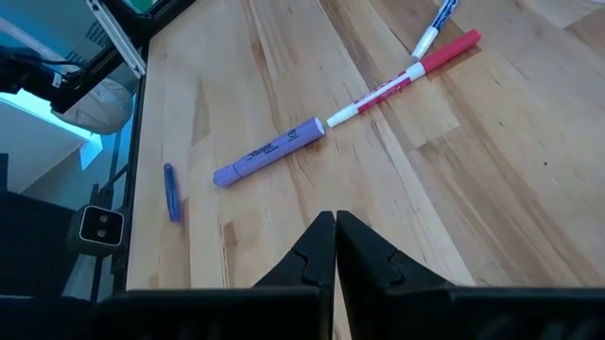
Input: What's the depth of the spot at (134, 76) in this frame? Report lengths in millimeters.
Output: Roughly 555 millimeters.
Input: Find the real distance, not the image one, between the spot at (42, 190) and the spot at (116, 211). Report lengths in millimeters.
Output: I'd say 3130 millimeters.
Input: which is deeper the spot at (163, 13) or the spot at (419, 284)
Output: The spot at (163, 13) is deeper.
Input: how far is the spot at (249, 242) from the spot at (136, 28) in real life
Report lengths in millimeters.
Output: Roughly 530 millimeters in a straight line.
